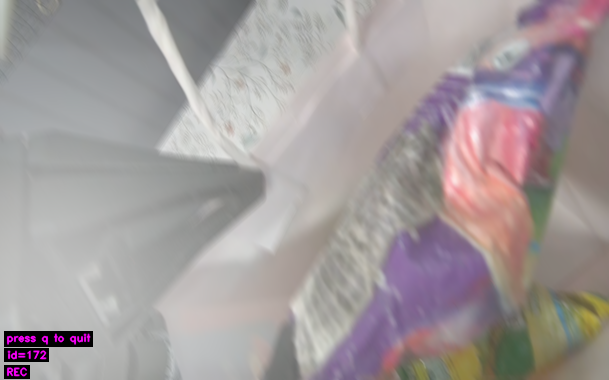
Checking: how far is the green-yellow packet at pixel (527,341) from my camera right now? Around 9 inches.
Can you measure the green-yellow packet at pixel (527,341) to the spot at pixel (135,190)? Around 9 inches.
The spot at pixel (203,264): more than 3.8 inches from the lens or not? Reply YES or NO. YES.
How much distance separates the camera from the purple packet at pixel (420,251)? Around 3 inches.
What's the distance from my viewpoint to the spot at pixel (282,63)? Around 21 inches.
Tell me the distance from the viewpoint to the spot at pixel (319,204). Around 8 inches.
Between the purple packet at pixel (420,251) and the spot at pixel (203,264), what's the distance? Around 5 inches.
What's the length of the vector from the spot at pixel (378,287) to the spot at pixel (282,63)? Around 20 inches.
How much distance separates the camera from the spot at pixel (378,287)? Around 3 inches.
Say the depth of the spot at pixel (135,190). Around 4 inches.
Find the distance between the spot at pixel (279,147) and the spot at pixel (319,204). Around 2 inches.
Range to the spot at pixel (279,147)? Around 6 inches.
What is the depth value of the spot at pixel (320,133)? Around 6 inches.
